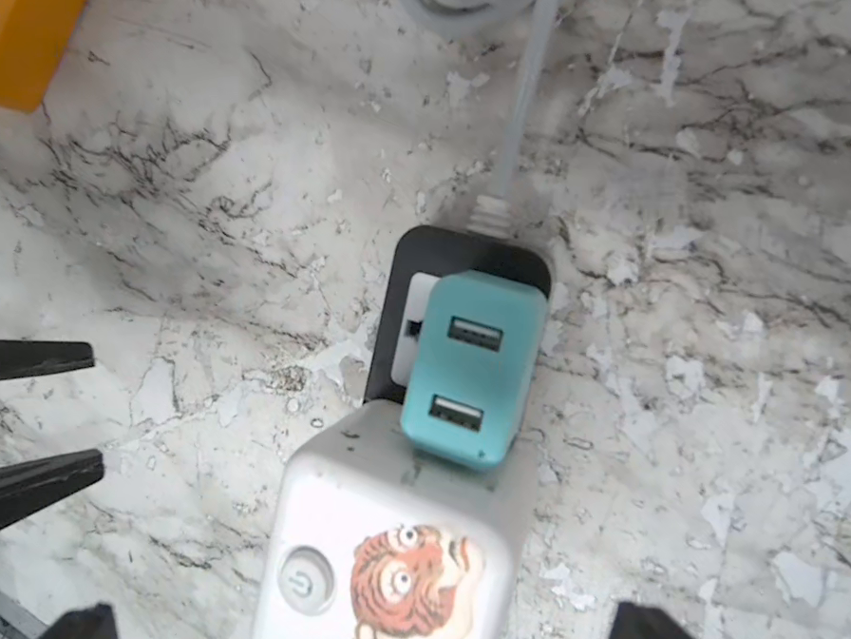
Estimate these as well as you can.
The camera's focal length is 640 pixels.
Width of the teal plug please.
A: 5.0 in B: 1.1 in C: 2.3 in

B

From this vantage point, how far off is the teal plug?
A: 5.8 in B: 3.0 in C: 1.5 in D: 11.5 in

A

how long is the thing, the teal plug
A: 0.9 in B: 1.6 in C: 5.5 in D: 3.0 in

B

